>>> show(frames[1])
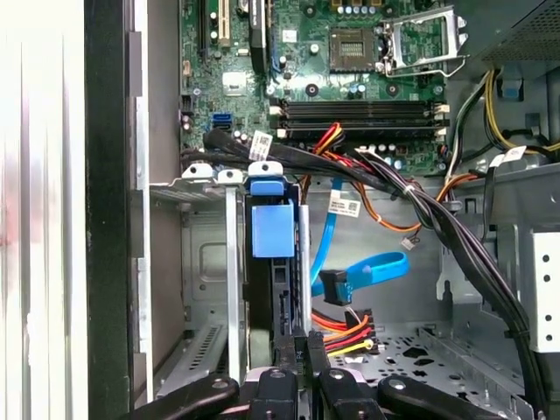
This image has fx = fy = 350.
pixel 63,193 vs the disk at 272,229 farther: pixel 63,193
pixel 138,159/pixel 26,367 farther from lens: pixel 26,367
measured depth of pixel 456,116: 32.7 cm
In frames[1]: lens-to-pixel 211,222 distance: 32.6 cm
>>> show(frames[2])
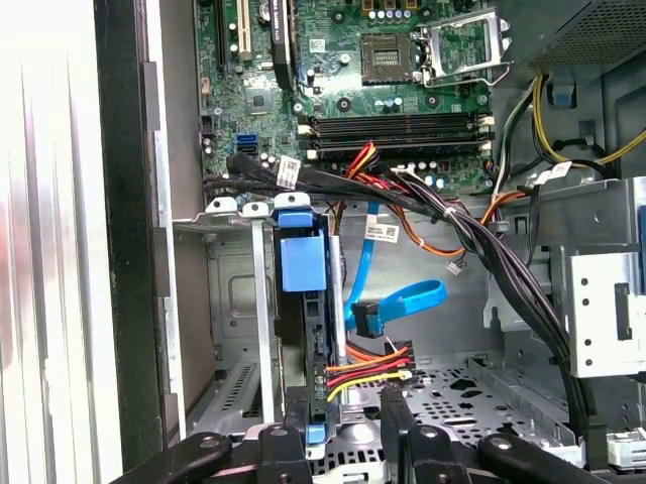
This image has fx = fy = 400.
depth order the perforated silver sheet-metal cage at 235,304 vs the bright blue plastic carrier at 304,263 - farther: the perforated silver sheet-metal cage
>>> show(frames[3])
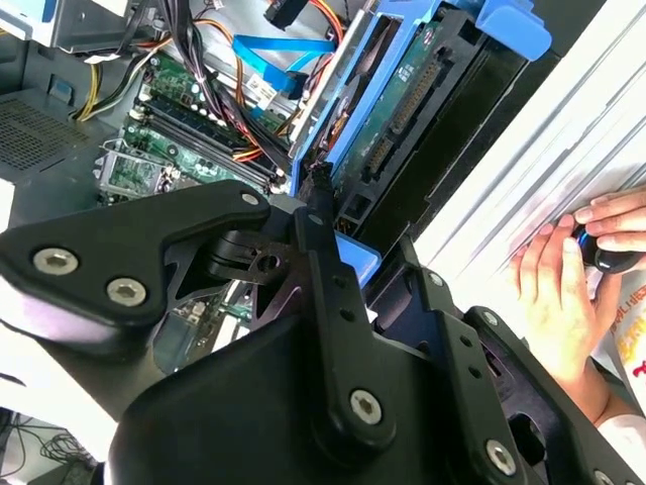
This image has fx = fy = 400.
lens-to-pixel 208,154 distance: 40.2 cm
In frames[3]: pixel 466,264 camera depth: 47.6 cm
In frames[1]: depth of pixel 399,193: 26.0 cm
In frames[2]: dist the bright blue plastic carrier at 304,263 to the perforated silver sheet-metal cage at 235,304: 17.0 cm
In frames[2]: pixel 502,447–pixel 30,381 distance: 39.3 cm
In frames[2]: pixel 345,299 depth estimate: 35.0 cm
